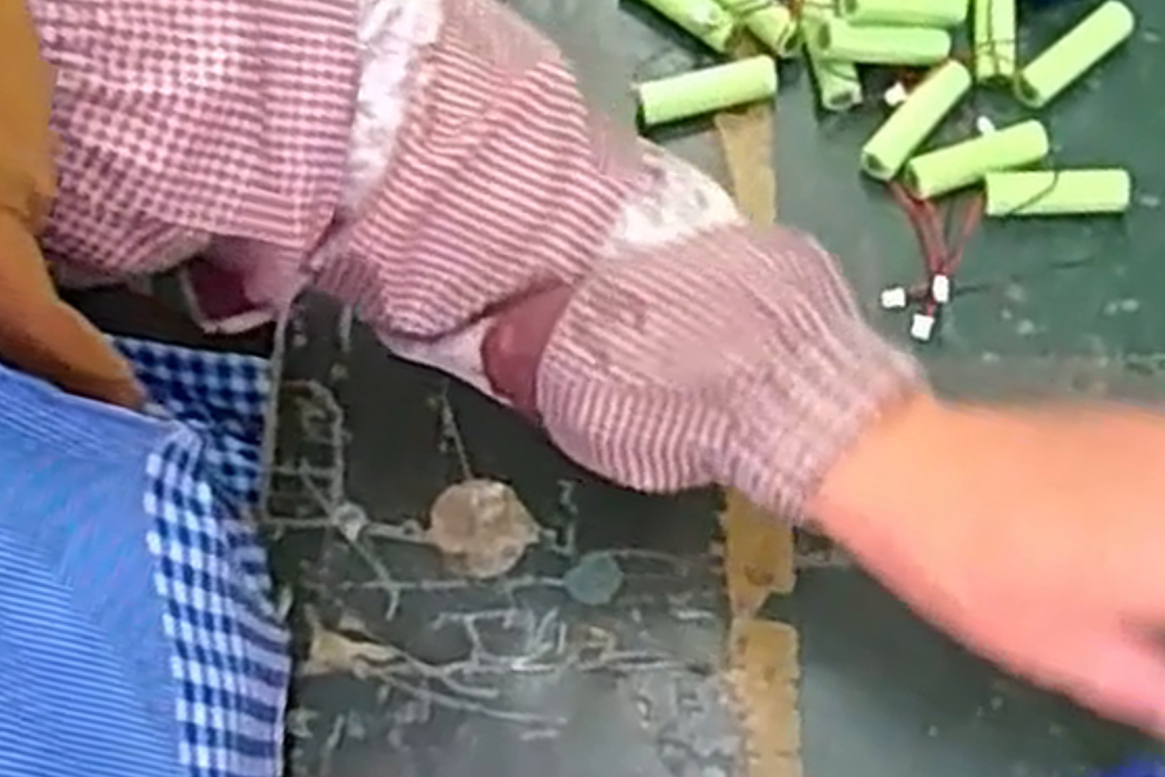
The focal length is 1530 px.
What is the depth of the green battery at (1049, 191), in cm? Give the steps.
Edges: (983, 194), (1132, 194)
True size ≈ 5.3 cm
Size in pixels = 1132 - 983 = 149 px
Depth = focal length × true size / size in pixels = 1530 × 5.3 / 149 = 54.4 cm
